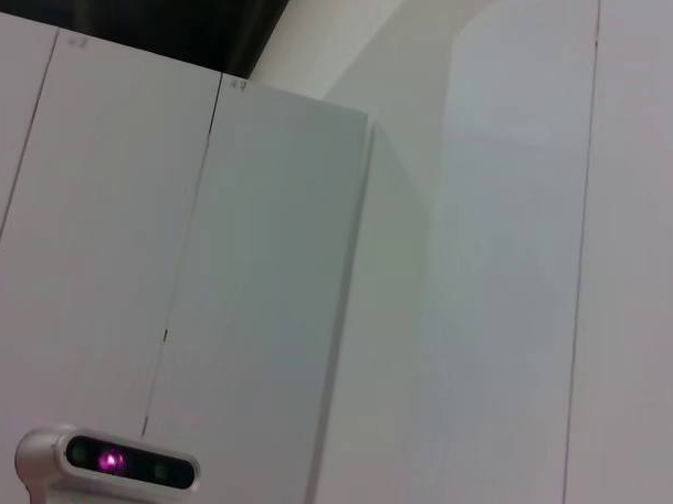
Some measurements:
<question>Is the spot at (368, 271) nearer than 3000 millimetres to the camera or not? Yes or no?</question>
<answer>yes</answer>
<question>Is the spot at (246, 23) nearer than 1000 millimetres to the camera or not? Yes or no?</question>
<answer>no</answer>
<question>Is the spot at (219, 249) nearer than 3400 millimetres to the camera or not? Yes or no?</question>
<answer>yes</answer>
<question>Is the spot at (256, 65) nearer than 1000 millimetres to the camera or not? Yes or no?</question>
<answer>no</answer>
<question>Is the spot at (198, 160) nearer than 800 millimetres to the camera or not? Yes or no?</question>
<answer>no</answer>
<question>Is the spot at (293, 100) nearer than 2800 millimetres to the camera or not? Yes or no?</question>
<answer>yes</answer>
